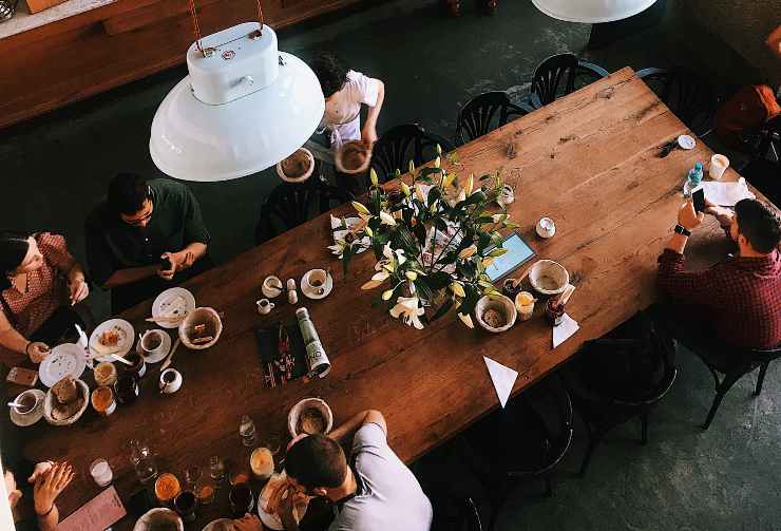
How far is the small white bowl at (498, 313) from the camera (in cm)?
300.2
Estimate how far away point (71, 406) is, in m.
2.707
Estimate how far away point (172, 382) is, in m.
2.783
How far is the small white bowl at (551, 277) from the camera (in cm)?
311.3
